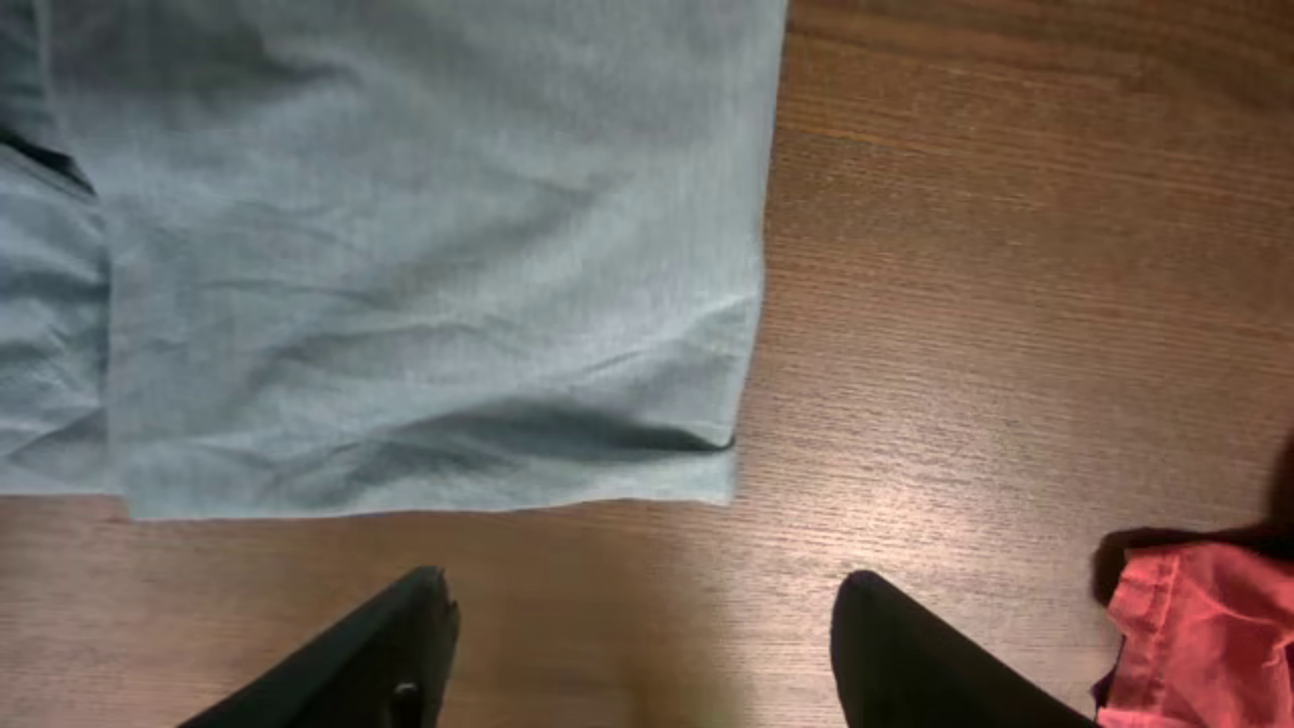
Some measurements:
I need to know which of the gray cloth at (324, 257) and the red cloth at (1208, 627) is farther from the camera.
the red cloth

